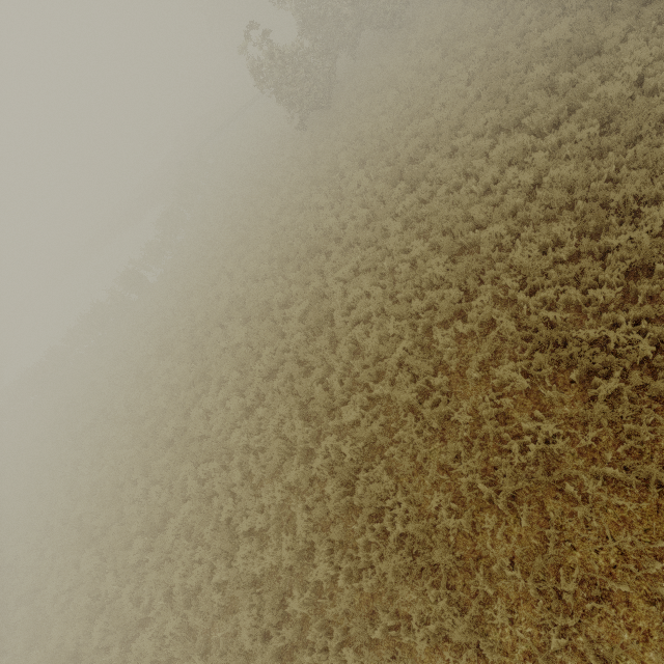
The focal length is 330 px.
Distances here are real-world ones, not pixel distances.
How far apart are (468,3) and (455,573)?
933 inches

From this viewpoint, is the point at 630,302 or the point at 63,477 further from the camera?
the point at 63,477

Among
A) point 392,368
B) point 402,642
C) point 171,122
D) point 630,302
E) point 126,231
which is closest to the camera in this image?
point 402,642

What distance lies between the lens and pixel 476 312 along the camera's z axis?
7.74 meters

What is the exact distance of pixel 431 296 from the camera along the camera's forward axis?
8781 millimetres

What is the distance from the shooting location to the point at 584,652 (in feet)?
14.9

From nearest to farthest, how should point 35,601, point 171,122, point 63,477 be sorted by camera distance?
point 35,601
point 63,477
point 171,122

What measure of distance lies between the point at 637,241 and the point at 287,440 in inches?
351

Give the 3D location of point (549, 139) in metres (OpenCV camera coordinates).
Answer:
(5.85, -5.18, 8.94)

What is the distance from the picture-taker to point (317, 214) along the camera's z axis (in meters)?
14.5

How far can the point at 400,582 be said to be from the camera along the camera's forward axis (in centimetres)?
620

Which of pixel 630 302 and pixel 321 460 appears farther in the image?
pixel 321 460

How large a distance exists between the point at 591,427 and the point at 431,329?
12.7 feet

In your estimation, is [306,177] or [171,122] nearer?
[306,177]

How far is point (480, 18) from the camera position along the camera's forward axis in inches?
557

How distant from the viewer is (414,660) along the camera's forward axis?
5.53 meters

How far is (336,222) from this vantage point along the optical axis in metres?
13.3

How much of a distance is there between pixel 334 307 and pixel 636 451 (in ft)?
25.2

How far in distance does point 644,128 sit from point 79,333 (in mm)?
34083

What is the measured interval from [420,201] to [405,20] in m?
15.4

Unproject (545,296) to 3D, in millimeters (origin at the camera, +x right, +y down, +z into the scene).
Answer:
(4508, -757, 7020)

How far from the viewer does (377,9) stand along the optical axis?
19.2 metres

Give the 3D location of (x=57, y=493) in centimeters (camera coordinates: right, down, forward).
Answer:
(-1257, 739, 1521)
